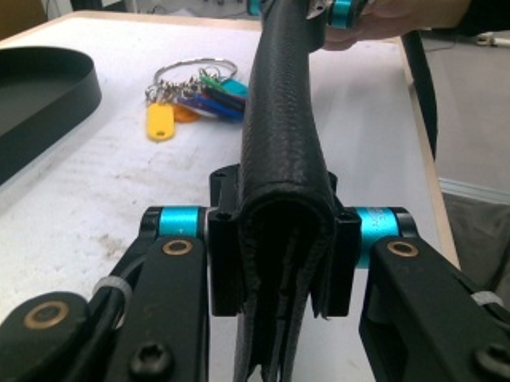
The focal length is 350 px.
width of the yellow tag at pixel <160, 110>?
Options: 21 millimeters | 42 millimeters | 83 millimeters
21 millimeters
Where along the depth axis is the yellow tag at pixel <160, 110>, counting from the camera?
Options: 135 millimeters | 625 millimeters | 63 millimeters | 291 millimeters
291 millimeters
